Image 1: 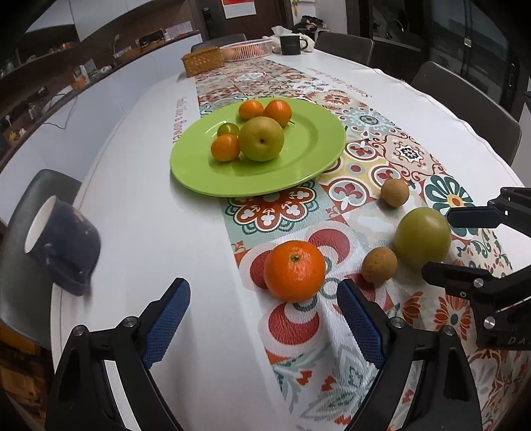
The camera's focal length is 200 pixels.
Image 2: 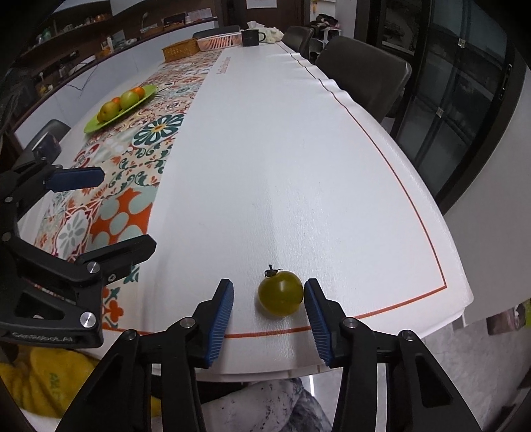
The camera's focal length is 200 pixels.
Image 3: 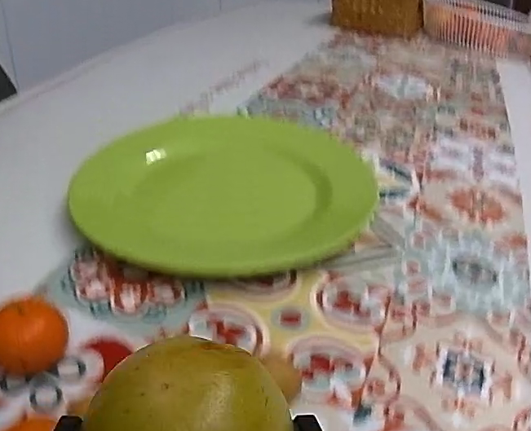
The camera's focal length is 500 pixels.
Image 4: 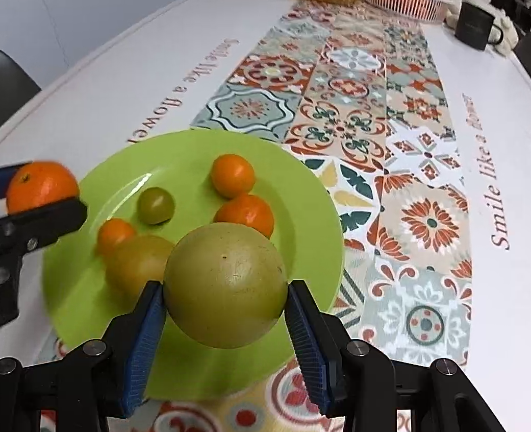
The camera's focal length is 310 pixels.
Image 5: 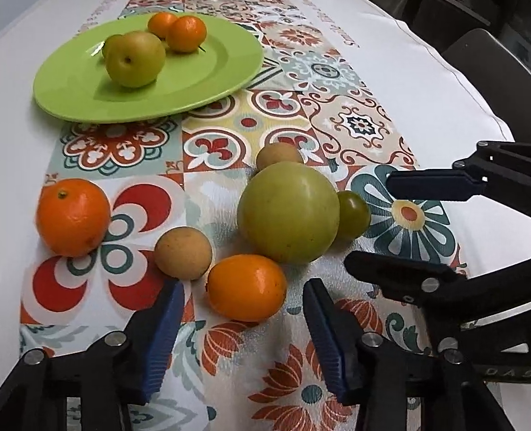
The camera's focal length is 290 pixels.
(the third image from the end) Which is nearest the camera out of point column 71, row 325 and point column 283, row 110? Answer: point column 71, row 325
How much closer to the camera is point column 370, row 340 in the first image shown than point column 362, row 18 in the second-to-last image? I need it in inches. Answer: 18.9
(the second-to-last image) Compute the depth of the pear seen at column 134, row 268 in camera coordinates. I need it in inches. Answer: 6.4
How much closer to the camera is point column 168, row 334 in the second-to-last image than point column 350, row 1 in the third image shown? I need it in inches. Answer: 27.5
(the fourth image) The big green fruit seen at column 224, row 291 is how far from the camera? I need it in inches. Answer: 4.1
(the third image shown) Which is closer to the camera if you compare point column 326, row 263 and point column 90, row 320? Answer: point column 90, row 320
